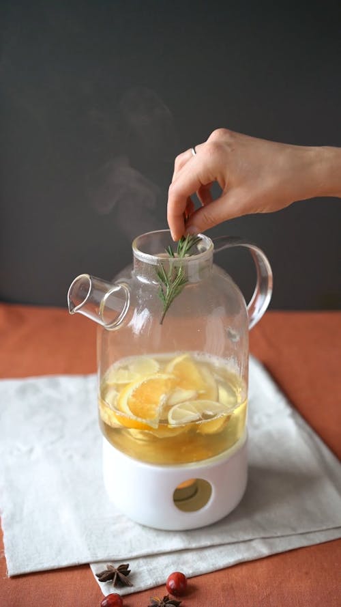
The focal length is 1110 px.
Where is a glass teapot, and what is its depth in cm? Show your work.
Position in the image: (174, 379)
Edge pixels: (166, 230), (174, 527)
Apparent size = √((174 − 166)² + (527 − 230)²) = 297 px
Real size ≈ 25.8 cm
Distance from the camera = focal length × real size ÷ apparent size = 1110 × 25.8 ÷ 297 = 96.4 cm
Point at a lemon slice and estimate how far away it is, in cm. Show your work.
Position in the image: (196, 412)
Edge pixels: (168, 415), (226, 407)
Apparent size = √((226 − 168)² + (415 − 407)²) = 59 px
Real size ≈ 4.9 cm
Distance from the camera = focal length × real size ÷ apparent size = 1110 × 4.9 ÷ 59 = 92.2 cm
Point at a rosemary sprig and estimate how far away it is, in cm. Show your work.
Position in the image: (174, 274)
Edge pixels: (159, 323), (187, 234)
Apparent size = √((187 − 159)² + (323 − 234)²) = 93 px
Real size ≈ 7.9 cm
Distance from the camera = focal length × real size ÷ apparent size = 1110 × 7.9 ÷ 93 = 94.3 cm
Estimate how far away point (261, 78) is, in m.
1.28
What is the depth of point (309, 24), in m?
1.25
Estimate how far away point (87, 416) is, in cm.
115.3
